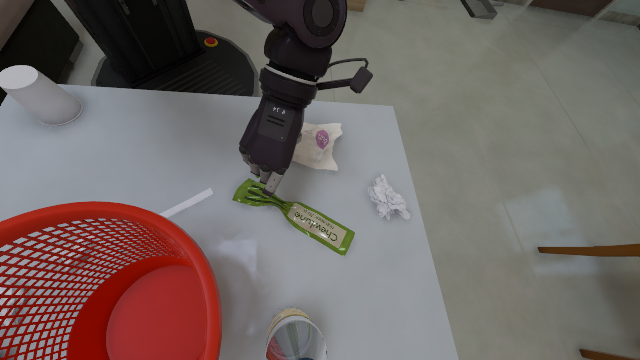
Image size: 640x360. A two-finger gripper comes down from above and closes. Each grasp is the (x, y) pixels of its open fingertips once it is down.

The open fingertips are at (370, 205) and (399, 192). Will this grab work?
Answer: Yes

